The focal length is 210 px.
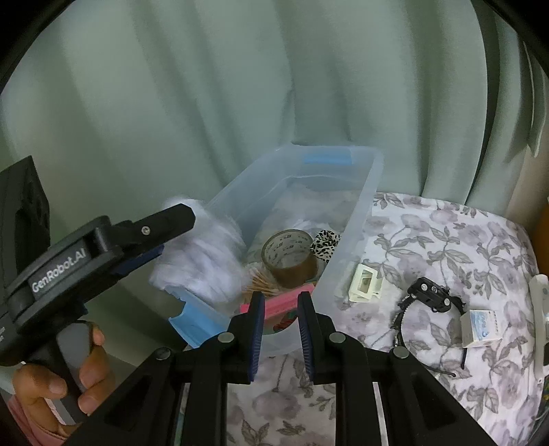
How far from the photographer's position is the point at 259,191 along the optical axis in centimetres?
35.1

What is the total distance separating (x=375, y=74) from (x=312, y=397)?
46.6cm

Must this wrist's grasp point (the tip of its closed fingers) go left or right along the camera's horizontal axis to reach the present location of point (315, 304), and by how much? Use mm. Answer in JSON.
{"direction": "right", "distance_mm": 25}

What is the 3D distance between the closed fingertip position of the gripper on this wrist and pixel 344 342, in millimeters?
62

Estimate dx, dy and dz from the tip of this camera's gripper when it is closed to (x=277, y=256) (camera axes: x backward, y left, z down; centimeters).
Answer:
(-21.9, 0.1, -1.1)

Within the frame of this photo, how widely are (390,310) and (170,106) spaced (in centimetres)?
47.9

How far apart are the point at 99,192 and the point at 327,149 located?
14.47 inches

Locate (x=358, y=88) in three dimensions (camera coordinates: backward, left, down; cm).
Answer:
(-25.0, -12.9, -24.3)

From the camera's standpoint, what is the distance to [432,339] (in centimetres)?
20.0

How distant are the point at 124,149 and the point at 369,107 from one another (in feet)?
1.319

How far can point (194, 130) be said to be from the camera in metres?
0.333

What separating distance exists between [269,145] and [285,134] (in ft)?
0.141

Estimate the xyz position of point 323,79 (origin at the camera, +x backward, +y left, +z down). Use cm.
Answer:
(-26.6, -7.6, -26.7)

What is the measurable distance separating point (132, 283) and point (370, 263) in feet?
1.372

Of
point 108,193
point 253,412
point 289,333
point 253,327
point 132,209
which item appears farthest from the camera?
point 132,209

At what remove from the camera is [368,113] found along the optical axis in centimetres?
27.9

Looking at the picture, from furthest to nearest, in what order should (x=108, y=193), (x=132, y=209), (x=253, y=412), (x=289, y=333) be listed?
(x=132, y=209) > (x=108, y=193) > (x=253, y=412) > (x=289, y=333)

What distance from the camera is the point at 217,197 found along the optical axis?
285mm

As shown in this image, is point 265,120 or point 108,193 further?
point 265,120

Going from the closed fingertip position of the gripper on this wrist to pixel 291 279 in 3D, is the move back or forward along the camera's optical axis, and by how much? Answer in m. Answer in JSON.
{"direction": "forward", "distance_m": 0.181}

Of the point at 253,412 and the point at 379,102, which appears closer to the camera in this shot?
the point at 253,412

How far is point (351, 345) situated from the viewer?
70 mm

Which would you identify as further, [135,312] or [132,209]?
[135,312]

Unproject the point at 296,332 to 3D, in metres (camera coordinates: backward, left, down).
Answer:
(-0.128, -0.012, 0.060)

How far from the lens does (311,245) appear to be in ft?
0.992

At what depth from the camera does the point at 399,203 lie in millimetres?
384

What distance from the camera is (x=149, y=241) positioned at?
94mm
